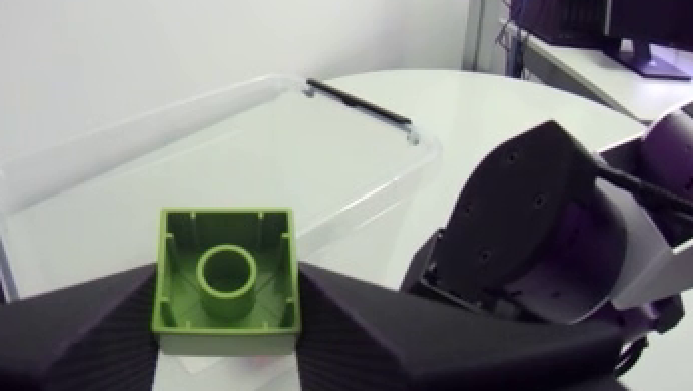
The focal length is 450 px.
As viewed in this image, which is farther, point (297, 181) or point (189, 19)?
point (189, 19)

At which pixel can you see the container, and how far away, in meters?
(105,155), 0.301 meters

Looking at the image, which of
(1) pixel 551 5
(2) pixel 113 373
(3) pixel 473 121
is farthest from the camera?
(1) pixel 551 5

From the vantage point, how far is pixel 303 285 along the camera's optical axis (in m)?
0.096

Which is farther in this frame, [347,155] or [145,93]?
[145,93]

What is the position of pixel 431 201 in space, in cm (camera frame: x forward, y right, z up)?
(56.3, 10.7, -0.9)

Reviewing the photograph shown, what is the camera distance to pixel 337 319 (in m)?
0.073

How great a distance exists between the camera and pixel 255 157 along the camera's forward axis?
16.23 inches

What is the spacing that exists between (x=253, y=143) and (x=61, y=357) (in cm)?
37.4

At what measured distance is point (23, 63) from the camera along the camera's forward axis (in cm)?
40.8

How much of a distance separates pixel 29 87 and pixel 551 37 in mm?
1371

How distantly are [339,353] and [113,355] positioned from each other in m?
0.036

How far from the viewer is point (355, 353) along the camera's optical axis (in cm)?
6.4

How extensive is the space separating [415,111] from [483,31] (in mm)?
345

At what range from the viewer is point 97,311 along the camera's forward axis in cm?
5.9

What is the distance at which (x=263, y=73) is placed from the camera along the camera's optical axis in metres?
0.763

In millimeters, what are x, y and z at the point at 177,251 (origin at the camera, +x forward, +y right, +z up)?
(106, -41, -14)

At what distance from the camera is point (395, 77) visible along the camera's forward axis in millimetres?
917
